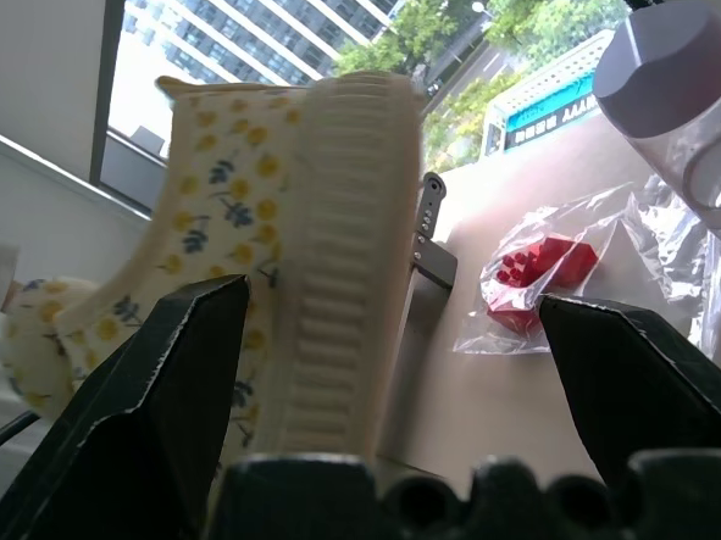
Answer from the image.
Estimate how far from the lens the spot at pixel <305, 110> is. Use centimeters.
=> It's roughly 12.5 cm from the lens.
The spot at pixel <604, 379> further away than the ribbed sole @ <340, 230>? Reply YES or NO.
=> NO
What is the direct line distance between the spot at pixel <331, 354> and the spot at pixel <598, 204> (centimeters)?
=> About 33.6 cm apart.
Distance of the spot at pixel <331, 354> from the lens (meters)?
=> It's about 0.109 m away.
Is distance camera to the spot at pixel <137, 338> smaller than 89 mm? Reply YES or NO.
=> YES
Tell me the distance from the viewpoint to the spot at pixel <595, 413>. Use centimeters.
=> Depth: 8.0 cm.
